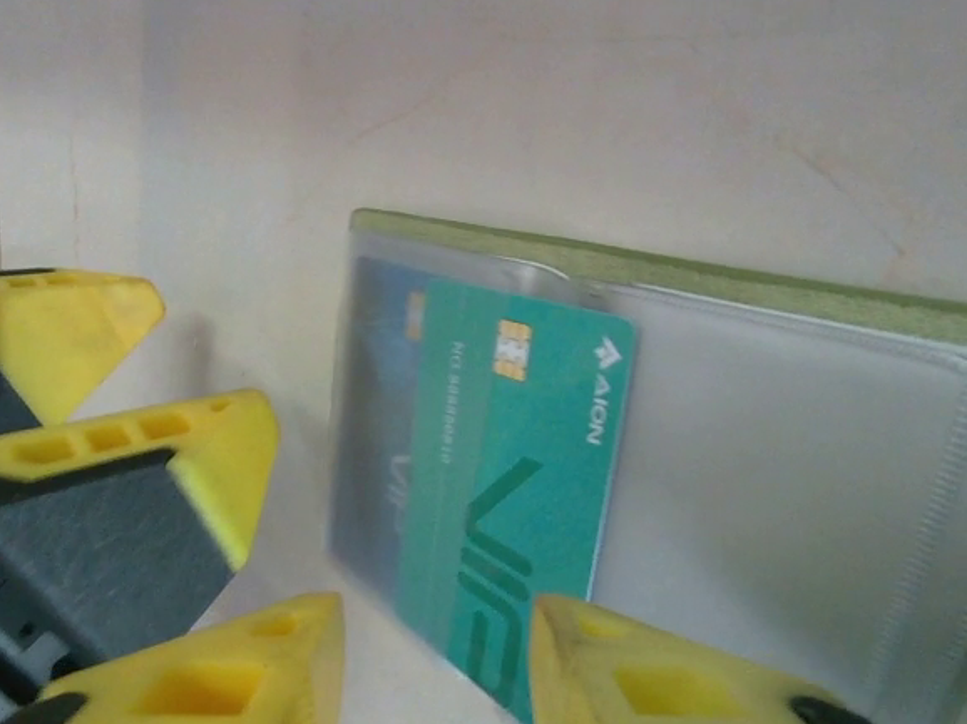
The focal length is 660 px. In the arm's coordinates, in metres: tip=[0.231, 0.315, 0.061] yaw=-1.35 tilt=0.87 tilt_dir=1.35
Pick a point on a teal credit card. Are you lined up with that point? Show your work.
Teal credit card: at (516, 490)
Where the gripper would land, going straight down: (613, 544)
Error right in the picture ≈ -0.023 m
Error up in the picture ≈ 0.005 m
Picture right, in the arm's axes = (cos(yaw), sin(yaw)) = (cos(-1.35), sin(-1.35)) = (0.219, -0.976)
Picture up, in the arm's axes = (-sin(yaw), cos(yaw)) = (0.976, 0.219)
Move = error right × picture right + error up × picture up = -0.023 × (0.219, -0.976) + 0.005 × (0.976, 0.219) = (0.000, 0.024) m
Target = tip + move = (0.231, 0.315) + (0.000, 0.024) = (0.231, 0.339) m
Length of the move = √(0.000² + 0.024²) = 0.024 m
Lined up (within 0.02 m)? 0.024 ≥ 0.02, so no
